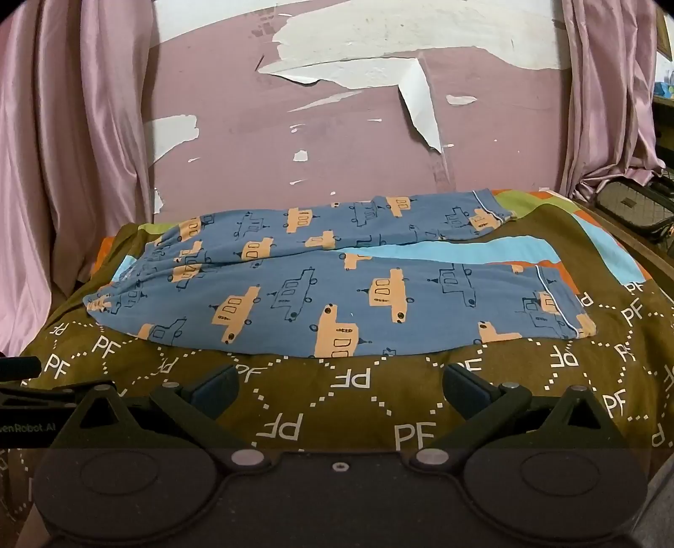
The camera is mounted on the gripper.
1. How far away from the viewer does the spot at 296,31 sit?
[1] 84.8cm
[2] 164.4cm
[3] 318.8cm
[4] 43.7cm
4
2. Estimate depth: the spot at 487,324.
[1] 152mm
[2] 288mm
2
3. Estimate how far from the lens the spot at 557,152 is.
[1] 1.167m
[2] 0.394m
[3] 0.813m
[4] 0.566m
4
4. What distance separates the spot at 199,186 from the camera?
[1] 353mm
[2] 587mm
2
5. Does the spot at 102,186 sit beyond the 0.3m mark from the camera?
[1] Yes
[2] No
1
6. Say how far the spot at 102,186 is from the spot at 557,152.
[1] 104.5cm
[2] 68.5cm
1
